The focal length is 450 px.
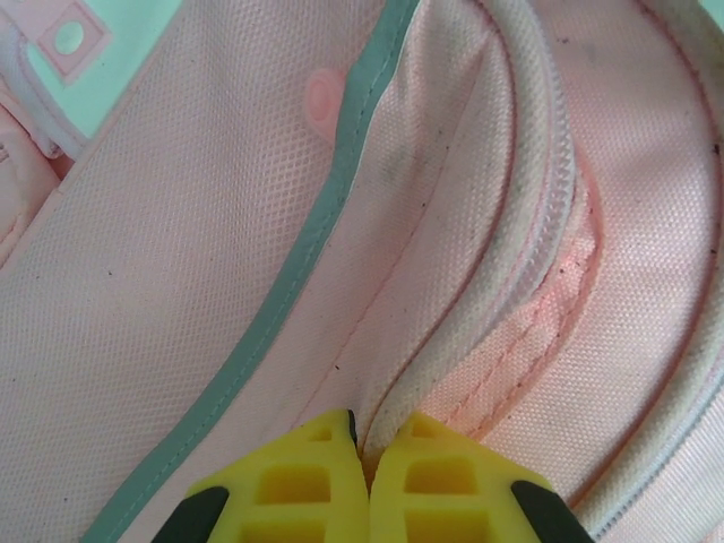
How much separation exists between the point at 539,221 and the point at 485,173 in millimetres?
12

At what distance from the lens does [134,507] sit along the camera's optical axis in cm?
13.0

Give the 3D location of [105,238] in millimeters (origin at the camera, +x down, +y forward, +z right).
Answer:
(-10, 135, -79)

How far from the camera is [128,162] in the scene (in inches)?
5.38

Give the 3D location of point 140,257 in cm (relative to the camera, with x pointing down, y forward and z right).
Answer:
(-0.4, 13.4, -6.7)

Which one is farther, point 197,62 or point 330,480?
point 197,62

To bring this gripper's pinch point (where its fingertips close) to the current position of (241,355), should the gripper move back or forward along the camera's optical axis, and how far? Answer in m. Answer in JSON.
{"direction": "forward", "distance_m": 0.036}

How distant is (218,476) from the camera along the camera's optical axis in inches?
2.60

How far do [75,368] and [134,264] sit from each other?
3.7 centimetres

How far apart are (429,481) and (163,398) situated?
0.09 metres

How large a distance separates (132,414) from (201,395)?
0.88 inches

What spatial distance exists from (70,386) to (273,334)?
0.07 m

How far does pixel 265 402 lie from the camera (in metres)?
0.12

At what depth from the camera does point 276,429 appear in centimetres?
12.1

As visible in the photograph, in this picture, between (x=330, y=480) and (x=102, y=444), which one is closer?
(x=330, y=480)

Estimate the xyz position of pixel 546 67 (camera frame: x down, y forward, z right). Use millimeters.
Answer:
(-37, 79, 33)

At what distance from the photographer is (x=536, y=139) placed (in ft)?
0.25

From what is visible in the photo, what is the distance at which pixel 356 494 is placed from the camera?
0.06 meters

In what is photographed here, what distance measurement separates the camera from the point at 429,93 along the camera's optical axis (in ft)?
0.32

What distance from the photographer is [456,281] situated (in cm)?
7.7

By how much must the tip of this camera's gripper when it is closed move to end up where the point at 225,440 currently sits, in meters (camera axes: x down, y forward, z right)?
(0.014, 0.034, -0.041)

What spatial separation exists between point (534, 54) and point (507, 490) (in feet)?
0.24

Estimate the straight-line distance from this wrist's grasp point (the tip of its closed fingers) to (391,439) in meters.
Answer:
0.02

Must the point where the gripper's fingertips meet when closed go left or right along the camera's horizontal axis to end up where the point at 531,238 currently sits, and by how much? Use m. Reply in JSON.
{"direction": "right", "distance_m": 0.028}

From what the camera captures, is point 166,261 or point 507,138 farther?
point 166,261
